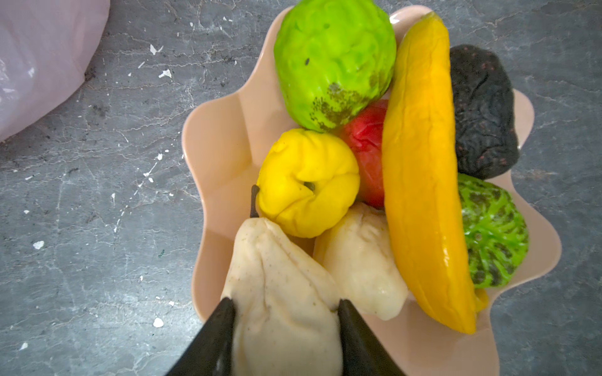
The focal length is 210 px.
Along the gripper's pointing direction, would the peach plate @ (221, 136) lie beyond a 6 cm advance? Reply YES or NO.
YES
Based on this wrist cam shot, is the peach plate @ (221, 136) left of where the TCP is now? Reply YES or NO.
YES
